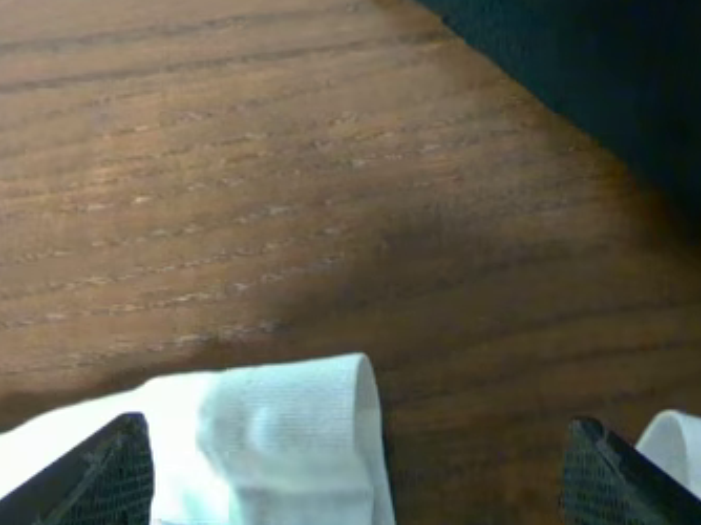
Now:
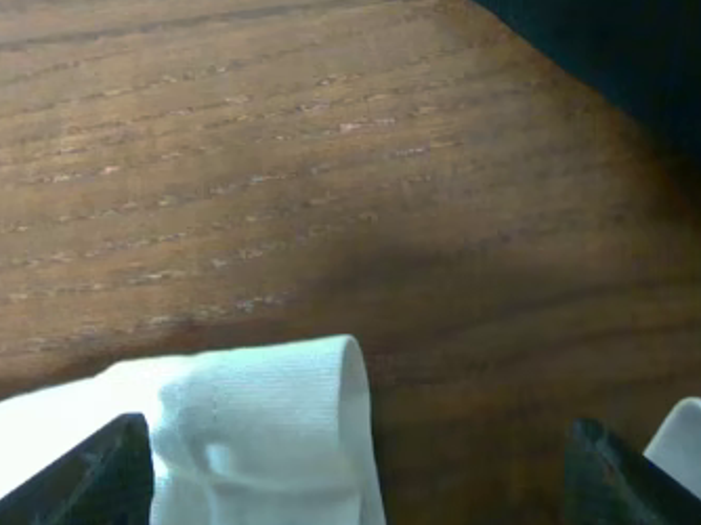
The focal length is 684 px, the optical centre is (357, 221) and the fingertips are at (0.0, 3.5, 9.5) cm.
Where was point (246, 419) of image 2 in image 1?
[270, 430]
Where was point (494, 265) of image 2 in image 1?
[493, 289]
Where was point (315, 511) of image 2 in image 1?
[332, 512]
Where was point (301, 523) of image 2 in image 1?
[318, 523]
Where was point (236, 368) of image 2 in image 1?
[261, 383]
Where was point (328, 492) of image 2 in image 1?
[343, 495]
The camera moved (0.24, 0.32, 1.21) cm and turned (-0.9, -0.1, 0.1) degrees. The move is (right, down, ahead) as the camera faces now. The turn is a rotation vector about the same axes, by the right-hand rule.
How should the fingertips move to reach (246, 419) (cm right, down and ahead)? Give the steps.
Match in image 1: (270, 430)
Lens distortion: small
Corrected for the turn = (270, 430) rotated by (0.9, 0.1, -0.1) degrees = (272, 418)
Disparity in x = 272 − 246 = 26 px
Pixels from centre = 272 − 357 = -85 px
Depth = (focal length × move right − pixels from centre × move ahead) ÷ disparity = (684 × 0.24 − (-85) × 1.21) ÷ 26 = (164.16 − (-102.85)) ÷ 26 = 267.01 ÷ 26 = 10.3 cm
Right of the camera = (x − centre x) × depth ÷ focal length = (246 − 357) × 10.3 ÷ 684 = -1.7 cm
Down from the camera = (y − centre y) × depth ÷ focal length = (419 − 221) × 10.3 ÷ 684 = 3.0 cm
Offset = (right, down, depth) − fingertips = (-1.7, 3.0, 10.3) − (0.0, 3.5, 9.5) = (-1.7, -0.5, 0.8) cm
Between the fingers? maybe
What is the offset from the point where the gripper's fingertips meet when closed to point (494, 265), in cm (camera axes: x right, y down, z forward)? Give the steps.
Match in image 1: (493, 289)
Lens distortion: small
Corrected for the turn = (493, 289) rotated by (0.9, 0.1, -0.1) degrees = (494, 278)
Disparity in y = 278 − 265 = 13 px
Pixels from centre = 278 − 221 = 57 px
Depth = (focal length × move down − pixels from centre × move ahead) ÷ disparity = (684 × 0.32 − 57 × 1.21) ÷ 13 = (218.88 − 68.97) ÷ 13 = 149.91 ÷ 13 = 11.5 cm
Right of the camera = (x − centre x) × depth ÷ focal length = (494 − 357) × 11.5 ÷ 684 = 2.3 cm
Down from the camera = (y − centre y) × depth ÷ focal length = (265 − 221) × 11.5 ÷ 684 = 0.7 cm
Offset = (right, down, depth) − fingertips = (2.3, 0.7, 11.5) − (0.0, 3.5, 9.5) = (2.3, -2.8, 2.0) cm
Between the fingers? no
